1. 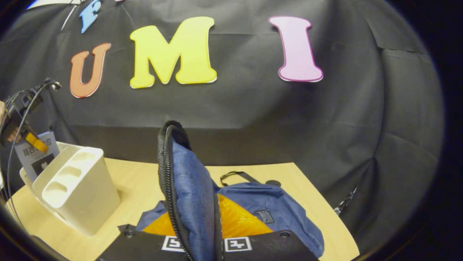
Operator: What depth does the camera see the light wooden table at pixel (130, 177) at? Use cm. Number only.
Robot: 48
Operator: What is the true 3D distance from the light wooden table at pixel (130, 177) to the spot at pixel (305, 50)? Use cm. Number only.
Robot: 83
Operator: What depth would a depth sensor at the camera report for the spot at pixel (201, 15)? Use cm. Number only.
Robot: 45
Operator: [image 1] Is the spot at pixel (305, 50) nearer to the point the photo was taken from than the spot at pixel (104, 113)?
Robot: Yes.
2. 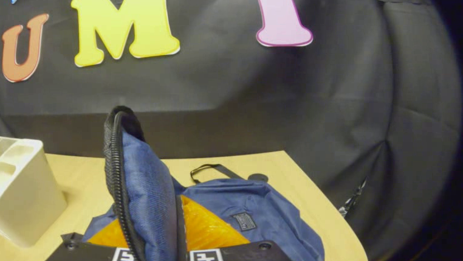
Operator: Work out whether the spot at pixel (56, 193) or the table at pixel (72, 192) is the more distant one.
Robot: table at pixel (72, 192)
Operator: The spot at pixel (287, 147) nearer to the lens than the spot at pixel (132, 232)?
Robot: No.
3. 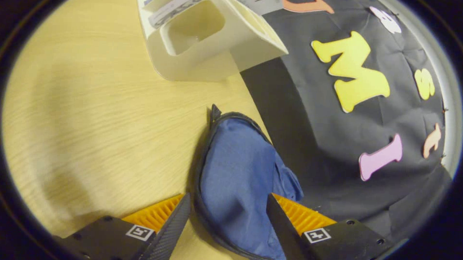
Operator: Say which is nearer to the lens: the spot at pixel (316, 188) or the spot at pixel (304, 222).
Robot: spot at pixel (304, 222)
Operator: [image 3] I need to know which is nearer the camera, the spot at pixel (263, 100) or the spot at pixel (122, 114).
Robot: spot at pixel (122, 114)
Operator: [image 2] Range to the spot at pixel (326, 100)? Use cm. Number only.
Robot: 58
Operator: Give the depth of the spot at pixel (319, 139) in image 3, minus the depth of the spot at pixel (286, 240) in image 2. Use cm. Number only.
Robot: 35
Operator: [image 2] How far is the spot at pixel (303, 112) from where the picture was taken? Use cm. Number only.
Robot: 60
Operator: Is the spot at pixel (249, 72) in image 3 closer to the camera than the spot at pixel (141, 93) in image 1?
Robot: No.
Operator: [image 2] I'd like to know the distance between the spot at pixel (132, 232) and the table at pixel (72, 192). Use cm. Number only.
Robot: 48
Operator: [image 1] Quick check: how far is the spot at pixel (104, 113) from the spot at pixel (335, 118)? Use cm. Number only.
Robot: 99
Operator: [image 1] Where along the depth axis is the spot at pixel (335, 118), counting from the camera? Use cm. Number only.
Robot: 54
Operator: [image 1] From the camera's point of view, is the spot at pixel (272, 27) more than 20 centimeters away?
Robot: Yes.
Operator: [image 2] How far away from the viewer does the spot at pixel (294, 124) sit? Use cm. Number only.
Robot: 62
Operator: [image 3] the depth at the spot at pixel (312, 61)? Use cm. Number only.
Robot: 51
